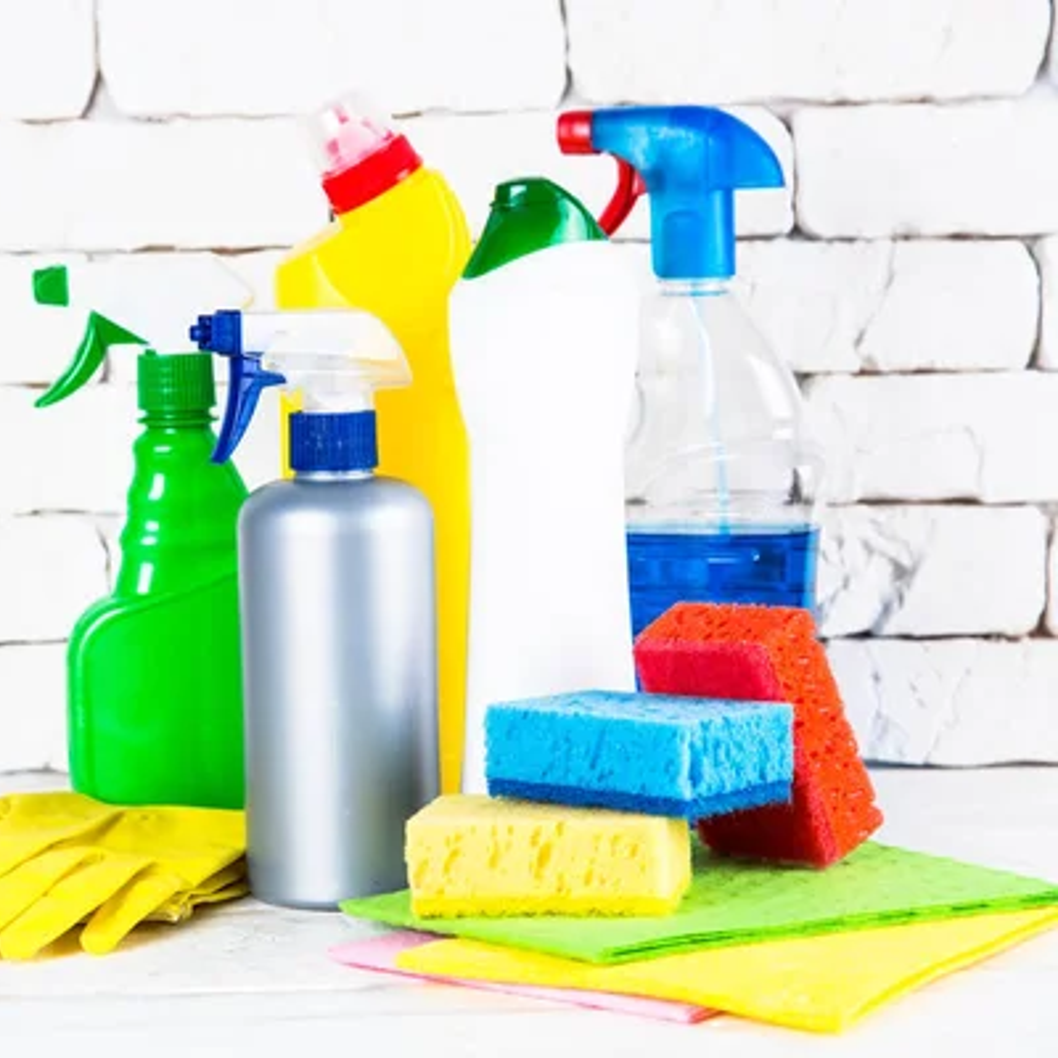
How long is the detergent bottle near (408, 297) from one end to the other? Give it in m. Return JSON.
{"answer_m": 0.28}
Do you know how wide the detergent bottle near (408, 297) is? Give it in m. Return JSON.
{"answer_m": 0.07}
How wide does the hand have to open to take the green spray bottle near (157, 591)? Give it in m. Return JSON.
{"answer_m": 0.07}
